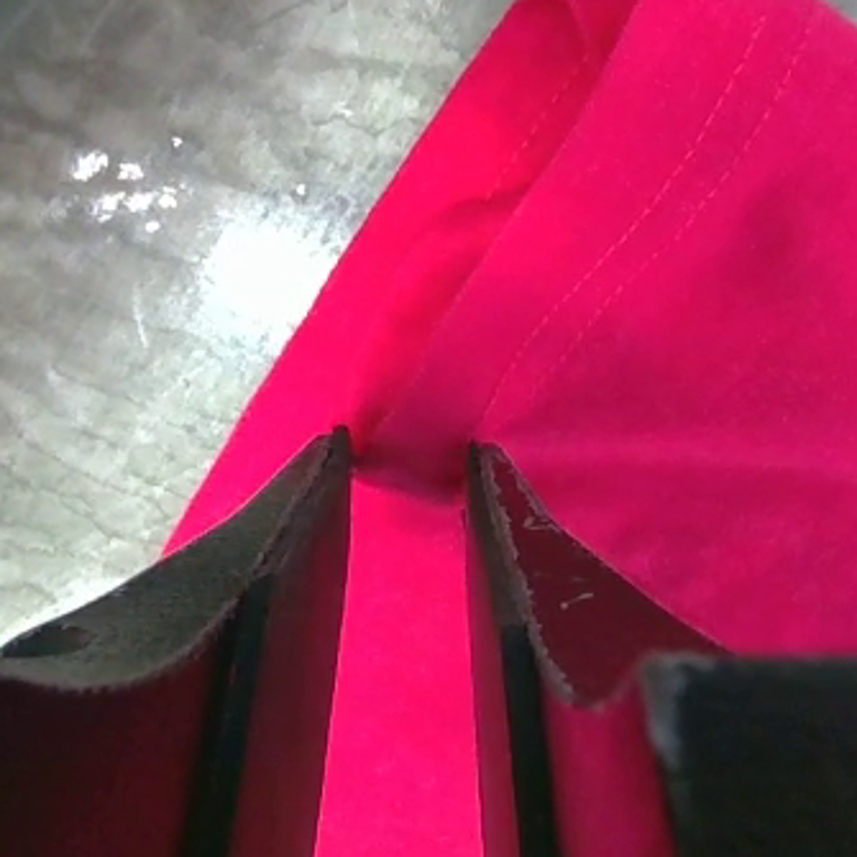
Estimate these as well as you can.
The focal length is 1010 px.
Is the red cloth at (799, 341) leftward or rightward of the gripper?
Right.
